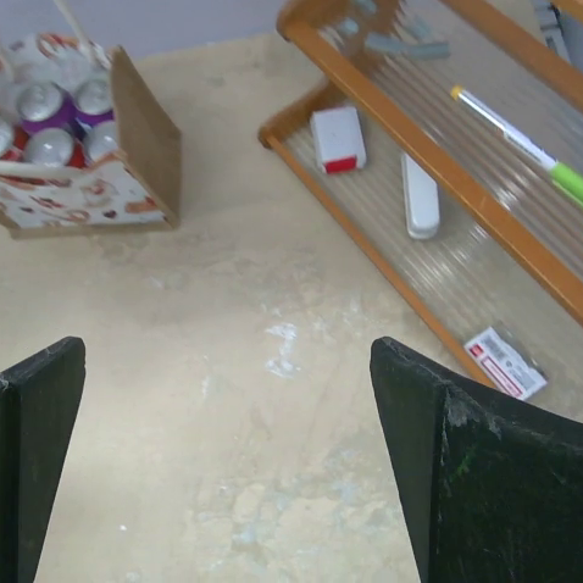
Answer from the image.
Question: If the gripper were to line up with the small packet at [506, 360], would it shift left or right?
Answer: right

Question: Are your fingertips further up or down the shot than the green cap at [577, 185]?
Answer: down

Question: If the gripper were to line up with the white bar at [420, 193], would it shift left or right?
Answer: right

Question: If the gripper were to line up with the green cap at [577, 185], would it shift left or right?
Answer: right

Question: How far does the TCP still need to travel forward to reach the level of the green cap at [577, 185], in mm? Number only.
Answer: 194

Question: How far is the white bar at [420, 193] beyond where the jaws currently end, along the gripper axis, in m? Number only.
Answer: 0.304

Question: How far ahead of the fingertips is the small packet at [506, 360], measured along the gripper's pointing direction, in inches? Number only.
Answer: 5.9

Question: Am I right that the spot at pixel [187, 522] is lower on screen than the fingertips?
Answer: yes

